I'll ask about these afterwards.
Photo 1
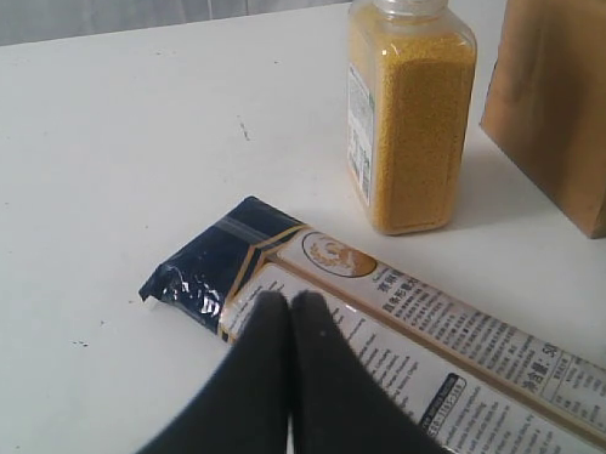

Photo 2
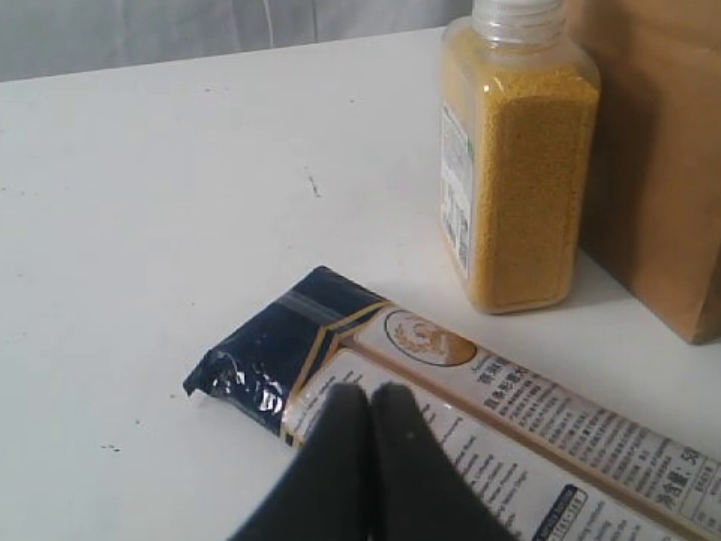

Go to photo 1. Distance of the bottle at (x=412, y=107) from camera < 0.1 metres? No
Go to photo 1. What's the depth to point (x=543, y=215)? 0.398 metres
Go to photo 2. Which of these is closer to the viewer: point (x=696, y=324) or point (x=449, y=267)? Point (x=696, y=324)
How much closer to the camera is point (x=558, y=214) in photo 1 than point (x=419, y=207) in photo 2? 0.062 metres
